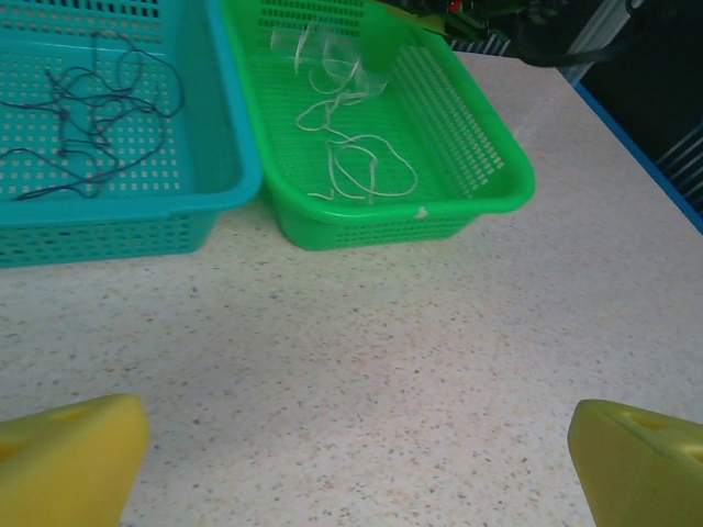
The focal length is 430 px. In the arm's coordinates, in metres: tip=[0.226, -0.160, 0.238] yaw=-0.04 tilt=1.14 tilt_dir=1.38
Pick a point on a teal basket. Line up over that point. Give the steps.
Teal basket: pixel (159, 208)
Going straight down, the gripper lands at: (244, 523)
Offset right in the picture ≈ -0.084 m
Offset up in the picture ≈ 0.147 m
Picture right, in the arm's axes = (cos(yaw), sin(yaw)) = (cos(-0.04), sin(-0.04)) = (0.999, -0.040)
Picture up, in the arm's axes = (-sin(yaw), cos(yaw)) = (0.040, 0.999)
Move = offset right × picture right + offset up × picture up = -0.084 × (0.999, -0.040) + 0.147 × (0.040, 0.999) = (-0.078, 0.150) m
Goal = tip + move = (0.226, -0.160) + (-0.078, 0.150) = (0.148, -0.010) m
Length of the move = √((-0.078)² + 0.150²) = 0.169 m
Lined up to begin with (within 0.02 m)? 0.169 ≥ 0.02, so no
